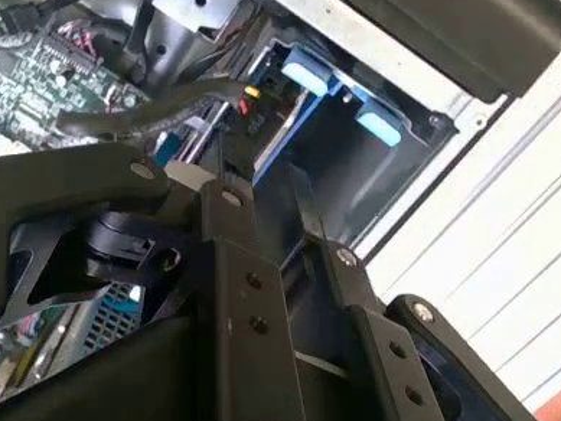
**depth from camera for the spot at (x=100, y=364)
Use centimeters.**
The depth is 7.1 cm.

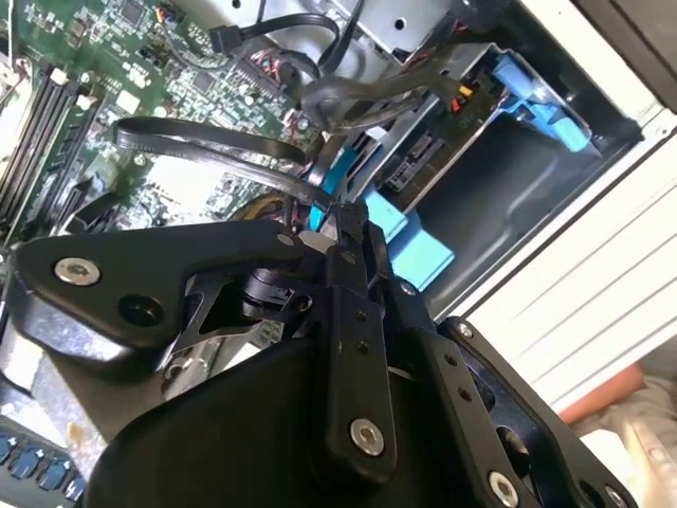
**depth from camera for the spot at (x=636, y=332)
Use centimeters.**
The depth is 39.9 cm.

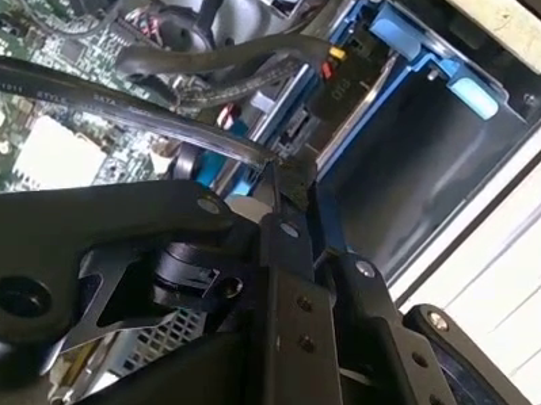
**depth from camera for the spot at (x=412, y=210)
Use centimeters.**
The depth is 21.8 cm.

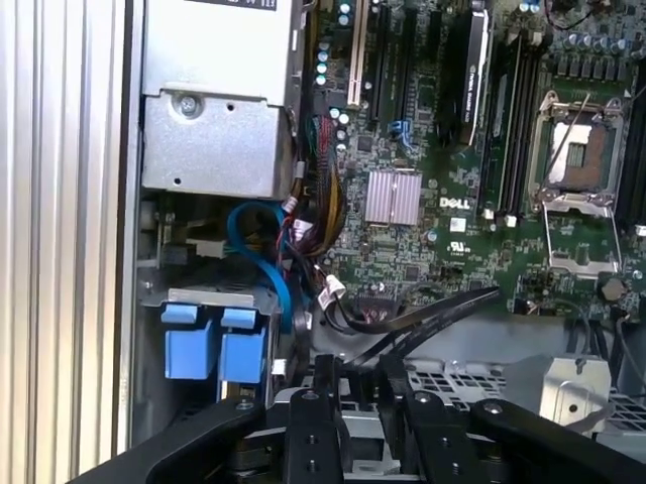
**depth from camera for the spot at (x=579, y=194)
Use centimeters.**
The depth is 33.8 cm.

